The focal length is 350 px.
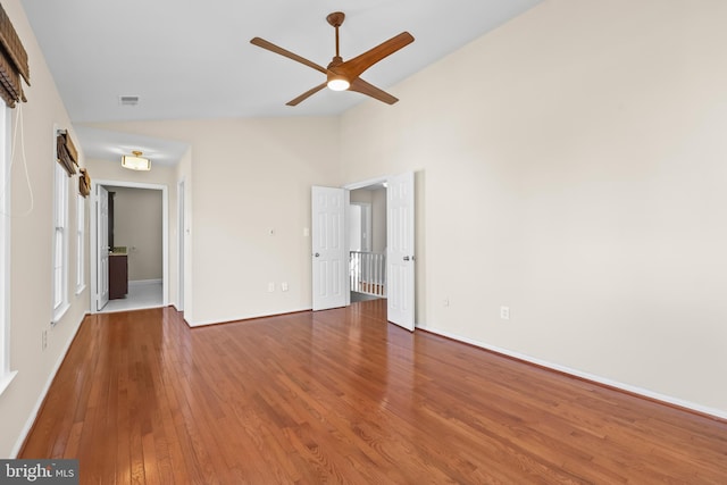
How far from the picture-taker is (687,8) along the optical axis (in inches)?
93.4

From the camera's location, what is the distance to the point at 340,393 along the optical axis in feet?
8.69

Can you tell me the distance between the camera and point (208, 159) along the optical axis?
15.6 feet

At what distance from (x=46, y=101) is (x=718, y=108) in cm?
476

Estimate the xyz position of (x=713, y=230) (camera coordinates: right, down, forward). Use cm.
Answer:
(230, -8, 229)

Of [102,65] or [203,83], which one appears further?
[203,83]

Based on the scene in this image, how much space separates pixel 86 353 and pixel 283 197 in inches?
119

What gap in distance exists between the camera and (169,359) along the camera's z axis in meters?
3.43

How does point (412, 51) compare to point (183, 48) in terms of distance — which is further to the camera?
point (412, 51)

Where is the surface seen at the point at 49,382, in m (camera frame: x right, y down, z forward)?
(-2.50, 1.11, 2.78)

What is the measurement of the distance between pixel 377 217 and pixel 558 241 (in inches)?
279

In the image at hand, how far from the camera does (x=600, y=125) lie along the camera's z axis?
9.19ft

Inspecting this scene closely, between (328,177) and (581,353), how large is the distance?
429cm

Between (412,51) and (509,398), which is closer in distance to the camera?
(509,398)

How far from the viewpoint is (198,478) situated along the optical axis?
1.71 meters

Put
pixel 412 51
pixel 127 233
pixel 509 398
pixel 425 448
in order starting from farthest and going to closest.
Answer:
1. pixel 127 233
2. pixel 412 51
3. pixel 509 398
4. pixel 425 448

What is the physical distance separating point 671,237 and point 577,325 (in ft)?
3.14

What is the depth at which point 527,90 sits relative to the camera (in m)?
3.29

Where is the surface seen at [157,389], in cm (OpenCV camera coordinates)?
(-162, 115, 274)

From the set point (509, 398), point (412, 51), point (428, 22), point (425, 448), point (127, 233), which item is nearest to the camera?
point (425, 448)

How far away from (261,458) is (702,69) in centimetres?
367

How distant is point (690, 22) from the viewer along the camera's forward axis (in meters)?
2.37

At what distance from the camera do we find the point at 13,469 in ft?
5.37
